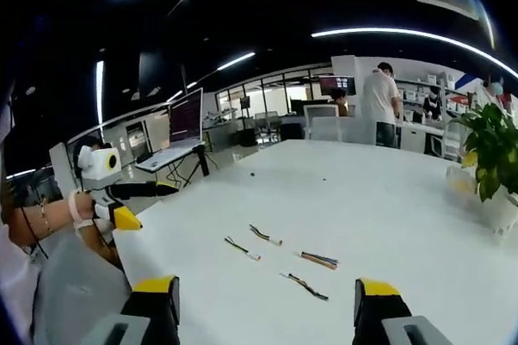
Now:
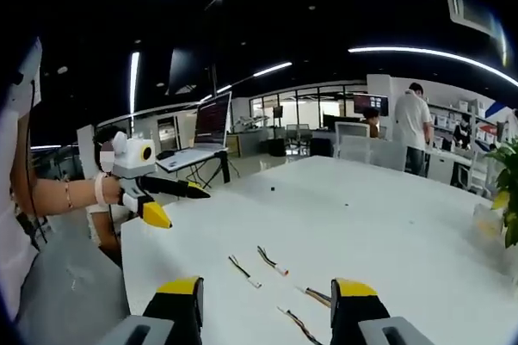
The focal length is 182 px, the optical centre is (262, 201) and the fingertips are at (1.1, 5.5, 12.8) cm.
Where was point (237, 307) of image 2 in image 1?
[242, 280]
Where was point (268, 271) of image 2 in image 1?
[264, 244]
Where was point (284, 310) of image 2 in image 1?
[286, 274]
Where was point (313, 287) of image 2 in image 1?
[307, 251]
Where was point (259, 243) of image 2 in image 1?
[250, 221]
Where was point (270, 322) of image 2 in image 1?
[273, 286]
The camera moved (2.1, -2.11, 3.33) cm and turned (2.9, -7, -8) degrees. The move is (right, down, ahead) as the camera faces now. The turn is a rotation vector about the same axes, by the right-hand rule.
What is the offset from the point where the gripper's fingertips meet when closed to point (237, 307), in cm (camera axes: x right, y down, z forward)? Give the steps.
Match in image 1: (242, 280)
Lens distortion: too large to triangulate
Depth by eye ≈ 24.2 cm
Right of the camera ≈ -4.0 cm
Down from the camera ≈ 16.2 cm
From the fingertips = (right, down, depth) - fingertips = (-4.0, 16.2, 24.2) - (1.1, 5.5, 12.8) = (-5.1, 10.7, 11.4) cm
Would the fingertips close on that exact spot? no
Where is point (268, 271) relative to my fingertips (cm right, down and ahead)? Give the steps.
Match in image 1: (264, 244)
Lens distortion: too large to triangulate
Depth by eye ≈ 31.0 cm
Right of the camera ≈ 1.1 cm
Down from the camera ≈ 12.6 cm
From the fingertips = (right, down, depth) - fingertips = (1.1, 12.6, 31.0) - (1.1, 5.5, 12.8) = (0.0, 7.1, 18.2) cm
Would the fingertips close on that exact spot? no
